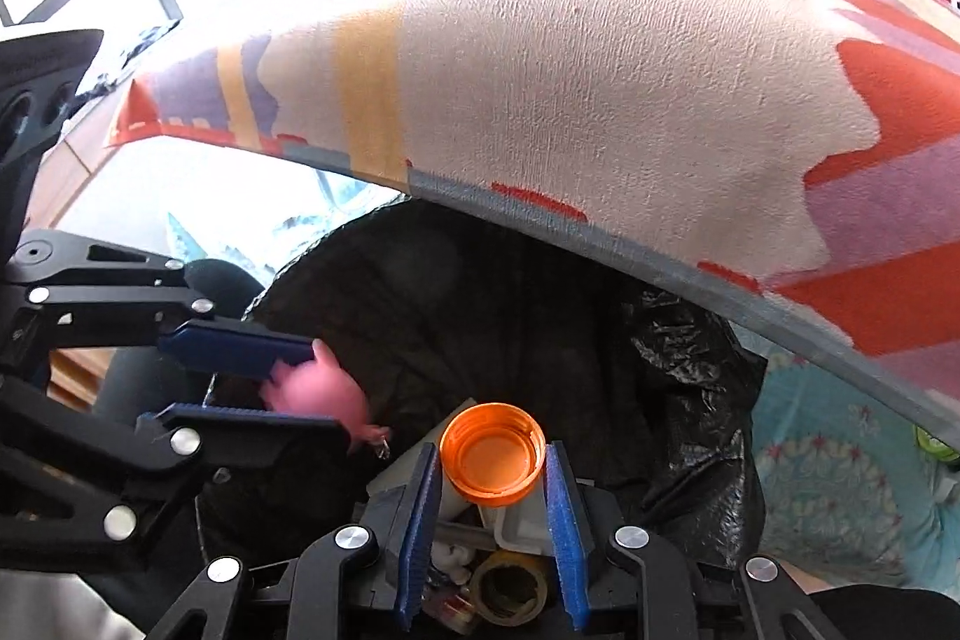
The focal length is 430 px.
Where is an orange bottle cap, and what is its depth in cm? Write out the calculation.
Position in the image: (493, 454)
Edges: (488, 403), (498, 508)
Apparent size = √((498 − 488)² + (508 − 403)²) = 105 px
True size ≈ 3.1 cm
Distance from the camera = focal length × true size / apparent size = 430 × 3.1 / 105 = 12.7 cm
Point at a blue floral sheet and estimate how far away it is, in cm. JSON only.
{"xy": [851, 499], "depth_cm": 22.8}
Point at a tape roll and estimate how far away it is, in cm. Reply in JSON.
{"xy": [510, 587], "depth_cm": 24.2}
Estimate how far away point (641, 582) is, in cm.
6.4
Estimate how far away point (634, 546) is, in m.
0.073
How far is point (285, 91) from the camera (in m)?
0.116
